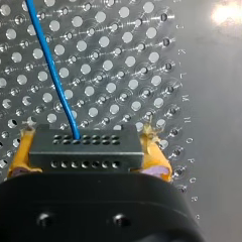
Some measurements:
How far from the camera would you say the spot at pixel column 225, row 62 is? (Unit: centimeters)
around 26.2cm
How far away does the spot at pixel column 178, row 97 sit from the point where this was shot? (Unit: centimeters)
around 27.1cm
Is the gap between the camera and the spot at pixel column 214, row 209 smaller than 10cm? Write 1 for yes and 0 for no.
0
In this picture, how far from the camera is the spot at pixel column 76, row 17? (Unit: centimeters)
around 25.3cm
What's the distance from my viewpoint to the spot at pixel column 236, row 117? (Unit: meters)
around 0.276m
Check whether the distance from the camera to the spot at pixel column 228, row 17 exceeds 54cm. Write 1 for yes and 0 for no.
0
